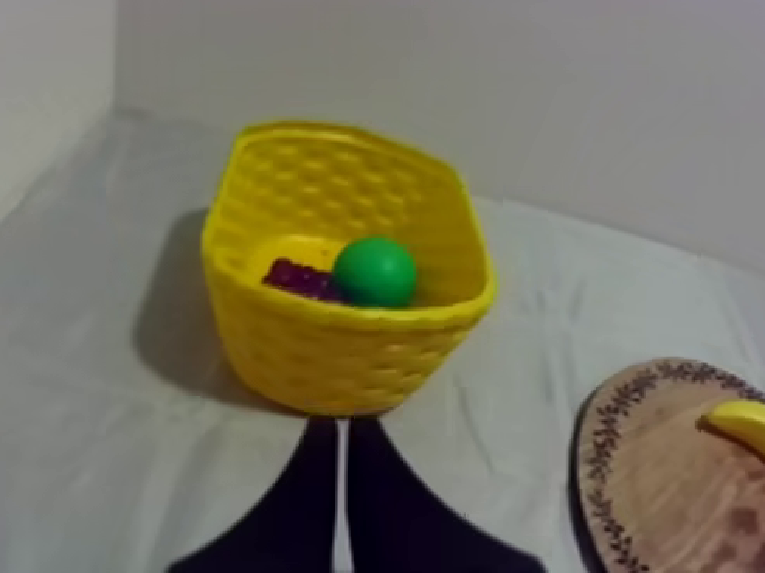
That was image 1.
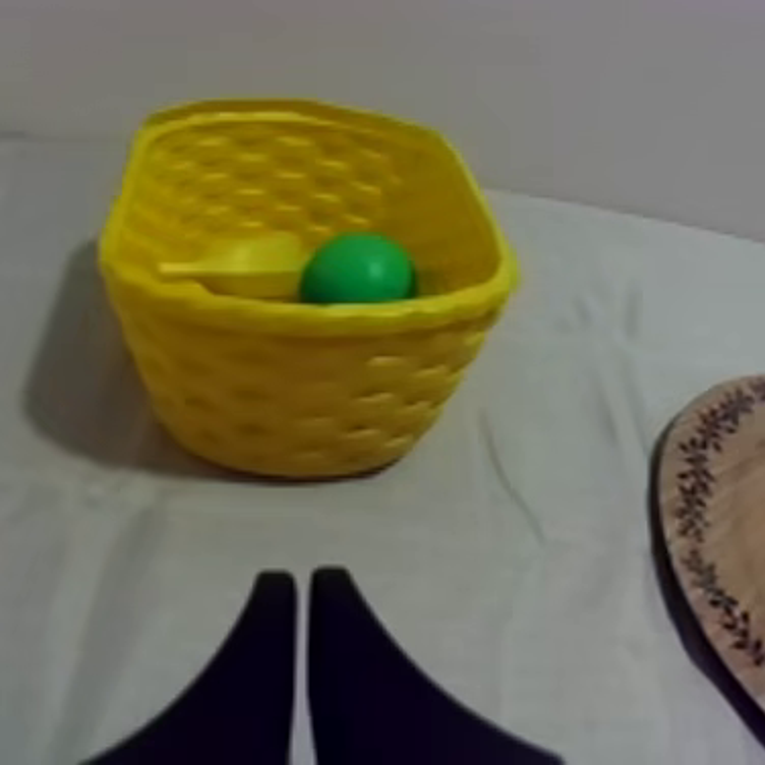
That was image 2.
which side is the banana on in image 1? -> Right.
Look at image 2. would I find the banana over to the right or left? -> Left.
